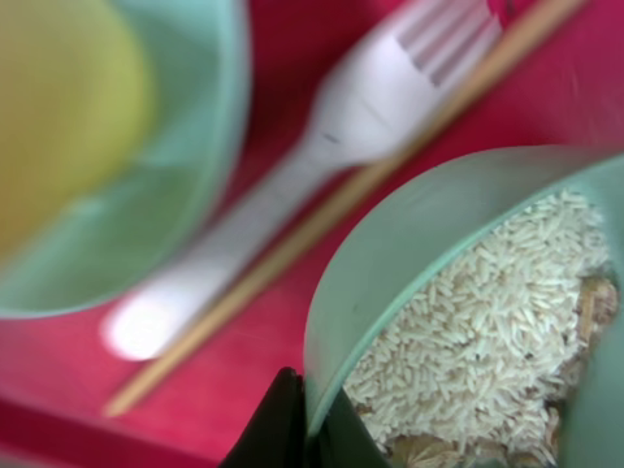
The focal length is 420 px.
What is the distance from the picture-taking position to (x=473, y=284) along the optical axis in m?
0.129

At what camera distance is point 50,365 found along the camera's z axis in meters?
0.164

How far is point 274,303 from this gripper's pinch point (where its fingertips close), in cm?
5.2

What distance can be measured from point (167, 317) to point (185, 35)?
9.0cm

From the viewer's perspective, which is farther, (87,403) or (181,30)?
(87,403)

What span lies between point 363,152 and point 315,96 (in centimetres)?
2.1

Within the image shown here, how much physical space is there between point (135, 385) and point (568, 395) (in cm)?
15.7

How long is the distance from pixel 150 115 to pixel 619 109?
0.429 feet

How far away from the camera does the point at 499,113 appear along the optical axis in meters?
0.116

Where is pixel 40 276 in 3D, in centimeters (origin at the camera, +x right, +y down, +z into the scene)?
(-7.3, 1.1, 11.1)

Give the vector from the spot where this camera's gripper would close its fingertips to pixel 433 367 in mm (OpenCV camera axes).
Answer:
(40, 8, 40)

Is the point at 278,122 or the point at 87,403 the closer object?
the point at 278,122

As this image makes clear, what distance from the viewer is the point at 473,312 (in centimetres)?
13.2

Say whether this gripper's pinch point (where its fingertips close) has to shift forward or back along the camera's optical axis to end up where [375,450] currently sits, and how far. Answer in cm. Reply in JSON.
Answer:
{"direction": "back", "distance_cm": 3.5}

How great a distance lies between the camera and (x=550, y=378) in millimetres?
141

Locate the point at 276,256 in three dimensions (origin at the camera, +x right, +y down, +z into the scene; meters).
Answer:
(-0.011, 0.007, 0.135)

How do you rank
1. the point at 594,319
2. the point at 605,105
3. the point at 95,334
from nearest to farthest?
1. the point at 605,105
2. the point at 594,319
3. the point at 95,334

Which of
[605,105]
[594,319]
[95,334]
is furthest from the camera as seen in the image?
[95,334]

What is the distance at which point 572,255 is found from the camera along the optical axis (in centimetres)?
12.8

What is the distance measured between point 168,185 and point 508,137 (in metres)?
0.099

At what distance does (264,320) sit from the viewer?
0.484 ft

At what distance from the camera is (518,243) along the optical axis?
0.126 meters

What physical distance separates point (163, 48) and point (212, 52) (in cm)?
1.4

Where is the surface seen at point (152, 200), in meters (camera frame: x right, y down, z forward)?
(-0.047, -0.010, 0.124)

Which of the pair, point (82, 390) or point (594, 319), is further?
point (82, 390)

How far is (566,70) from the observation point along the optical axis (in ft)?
0.365

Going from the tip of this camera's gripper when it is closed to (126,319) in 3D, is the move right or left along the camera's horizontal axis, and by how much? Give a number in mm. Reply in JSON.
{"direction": "left", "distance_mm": 63}
